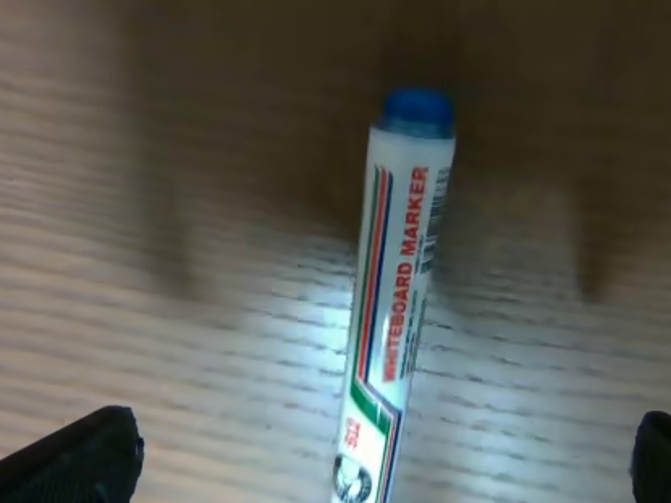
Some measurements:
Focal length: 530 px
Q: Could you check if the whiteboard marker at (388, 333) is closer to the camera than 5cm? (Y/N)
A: N
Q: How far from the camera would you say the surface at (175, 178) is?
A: 11.9cm
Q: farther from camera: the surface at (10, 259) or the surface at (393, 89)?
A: the surface at (10, 259)
